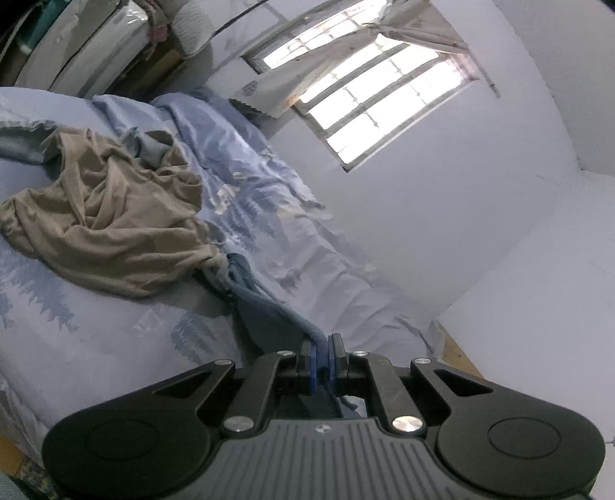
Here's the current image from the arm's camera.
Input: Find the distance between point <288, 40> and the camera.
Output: Along the camera's viewing axis, point <288, 40> is 1.26 m out.
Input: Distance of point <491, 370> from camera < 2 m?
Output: yes
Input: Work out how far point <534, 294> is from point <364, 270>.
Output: The estimated distance from point <364, 270> to point <534, 294> is 1.08 m.
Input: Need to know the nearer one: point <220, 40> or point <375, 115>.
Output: Of point <220, 40> and point <375, 115>, the shallower in depth is point <220, 40>.
